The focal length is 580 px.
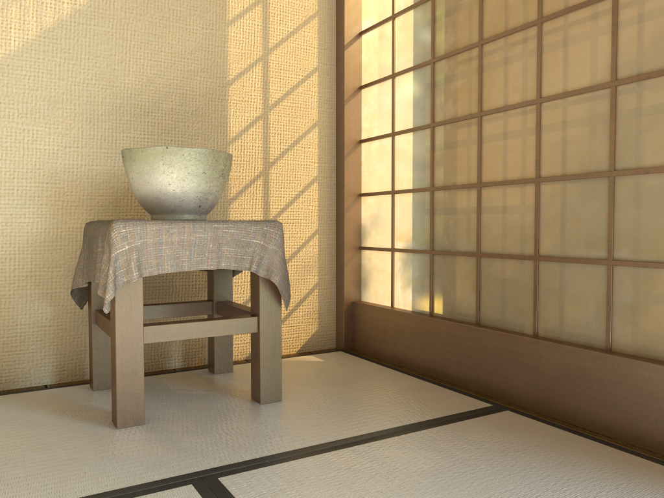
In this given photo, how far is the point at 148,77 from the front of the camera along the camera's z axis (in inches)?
89.3

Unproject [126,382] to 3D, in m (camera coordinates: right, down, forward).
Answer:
(-0.58, 0.38, 1.63)

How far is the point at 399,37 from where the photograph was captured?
7.98 ft

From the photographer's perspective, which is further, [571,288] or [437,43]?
[437,43]

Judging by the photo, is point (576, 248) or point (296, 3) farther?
point (296, 3)

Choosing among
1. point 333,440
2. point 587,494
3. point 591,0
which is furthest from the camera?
point 591,0

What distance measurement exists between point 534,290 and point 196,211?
112cm

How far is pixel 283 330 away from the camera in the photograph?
8.56ft

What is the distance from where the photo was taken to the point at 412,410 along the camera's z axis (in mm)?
1794

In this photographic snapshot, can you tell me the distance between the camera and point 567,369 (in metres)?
1.70

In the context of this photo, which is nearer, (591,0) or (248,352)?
(591,0)

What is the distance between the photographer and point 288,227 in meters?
2.61

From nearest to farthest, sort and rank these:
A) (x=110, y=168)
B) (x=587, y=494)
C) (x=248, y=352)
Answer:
1. (x=587, y=494)
2. (x=110, y=168)
3. (x=248, y=352)

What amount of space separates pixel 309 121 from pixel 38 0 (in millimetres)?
1153

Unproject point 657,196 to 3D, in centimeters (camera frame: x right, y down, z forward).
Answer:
(85, -14, 151)

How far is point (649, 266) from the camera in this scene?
1.52 meters

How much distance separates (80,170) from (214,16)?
0.85 meters

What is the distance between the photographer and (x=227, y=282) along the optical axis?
88.1 inches

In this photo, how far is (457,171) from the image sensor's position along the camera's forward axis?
2.15m

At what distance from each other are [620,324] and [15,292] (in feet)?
6.54

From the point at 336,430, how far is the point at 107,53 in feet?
5.34

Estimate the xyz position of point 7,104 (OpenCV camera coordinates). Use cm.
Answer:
(-114, -51, 202)

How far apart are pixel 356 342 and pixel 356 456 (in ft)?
4.09
